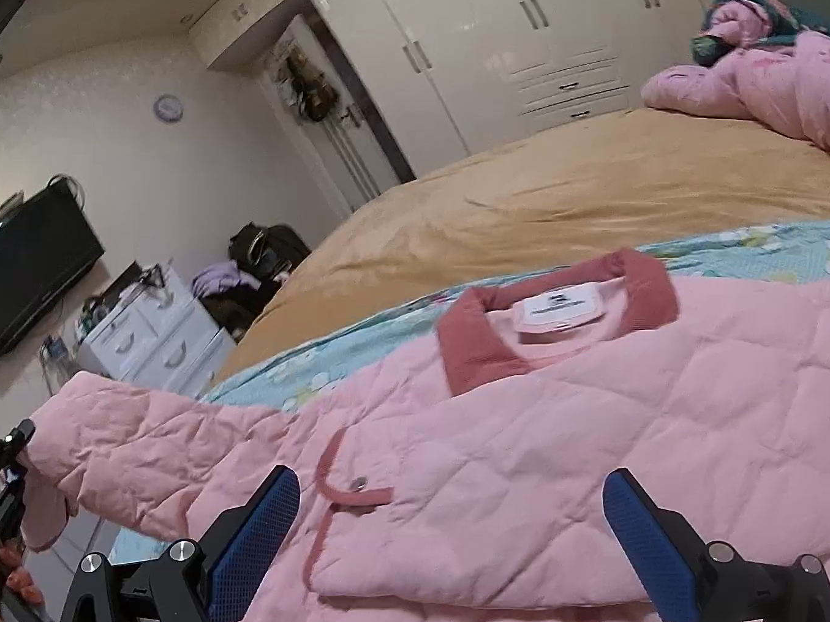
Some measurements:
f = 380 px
<question>What is the length of the white label at its widest or tallest, whichever is longer in centimeters? Round it. Spell it out.</question>
<answer>nine centimetres</answer>
<question>As seen in the photo, which lies farther from the camera: the darker pink ribbed collar or the pink quilted jacket at x=448, y=554?</question>
<answer>the darker pink ribbed collar</answer>
